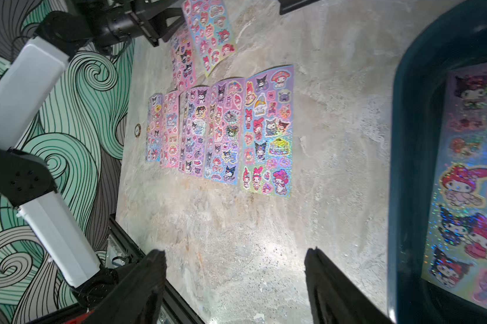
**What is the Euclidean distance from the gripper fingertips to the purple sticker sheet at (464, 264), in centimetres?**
19.0 cm.

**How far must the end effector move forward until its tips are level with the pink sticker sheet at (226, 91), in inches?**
11.0 in.

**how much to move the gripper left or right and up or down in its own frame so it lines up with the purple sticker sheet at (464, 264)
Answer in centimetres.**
Right: 17.8 cm, down: 5.5 cm.

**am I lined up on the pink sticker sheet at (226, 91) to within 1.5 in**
Yes.

